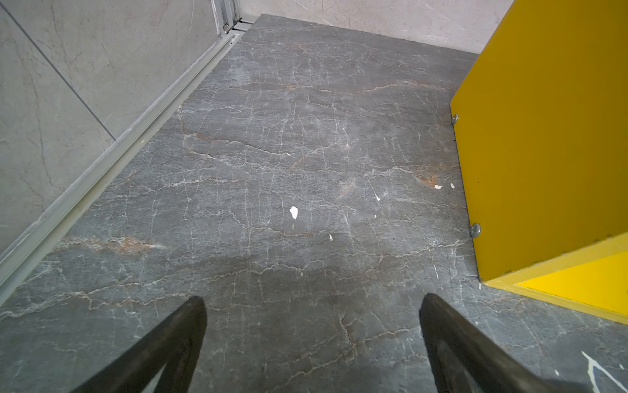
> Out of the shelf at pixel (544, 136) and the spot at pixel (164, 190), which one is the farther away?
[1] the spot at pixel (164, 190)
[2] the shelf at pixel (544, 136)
[1]
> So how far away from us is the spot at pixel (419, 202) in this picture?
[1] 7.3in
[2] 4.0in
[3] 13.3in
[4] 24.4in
[1]
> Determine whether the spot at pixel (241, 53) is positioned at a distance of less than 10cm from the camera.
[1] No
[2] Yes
[1]
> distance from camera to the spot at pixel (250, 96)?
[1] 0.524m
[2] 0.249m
[2]
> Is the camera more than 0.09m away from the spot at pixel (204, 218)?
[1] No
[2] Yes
[2]
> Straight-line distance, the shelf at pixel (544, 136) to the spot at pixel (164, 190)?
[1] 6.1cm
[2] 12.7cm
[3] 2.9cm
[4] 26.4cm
[4]
